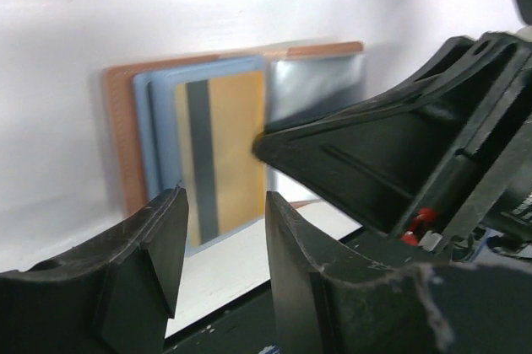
<question>Check whether the gold card at pixel <238, 143> sits less than 0.025 m away from the jaw tips.</question>
<answer>no</answer>
